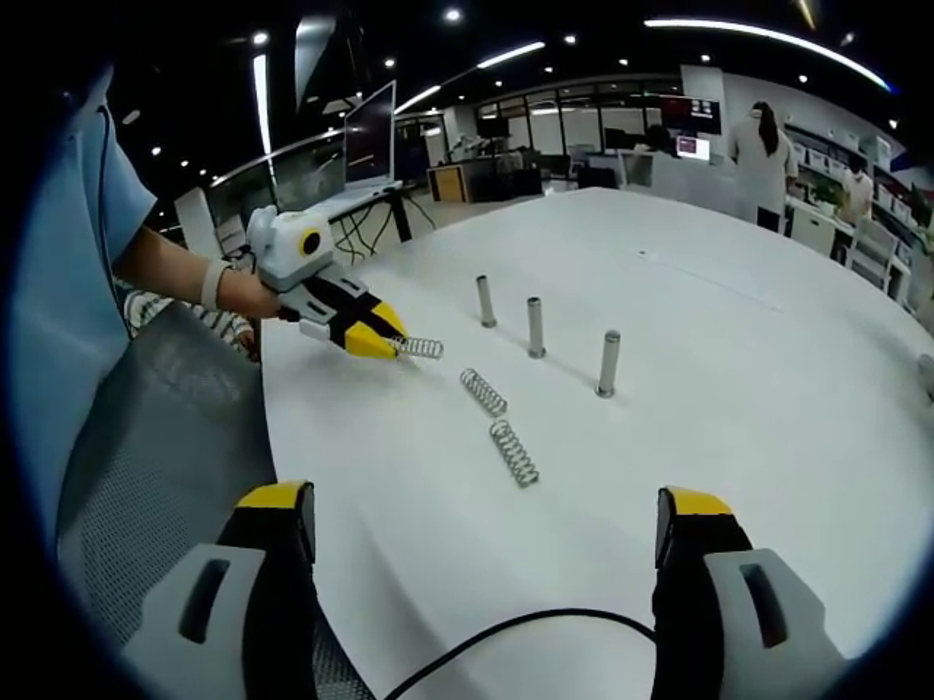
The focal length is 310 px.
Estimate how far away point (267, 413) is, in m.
0.28
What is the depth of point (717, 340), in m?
0.26
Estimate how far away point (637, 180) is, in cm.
185.1
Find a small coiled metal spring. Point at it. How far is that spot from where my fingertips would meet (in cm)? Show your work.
Where the fingertips would meet: pixel (489, 498), depth ≈ 12.5 cm
Small coiled metal spring: pixel (406, 346), depth ≈ 27.0 cm
Forward = object depth − fingertip depth = 27.0 − 12.5 = 14.5 cm
Right of the fingertips ≈ -6.9 cm
Down from the fingertips ≈ -7.1 cm
Distance = √(forward² + right² + down²) = √(14.5² + (-6.9)² + (-7.1)²) = 17.6 cm
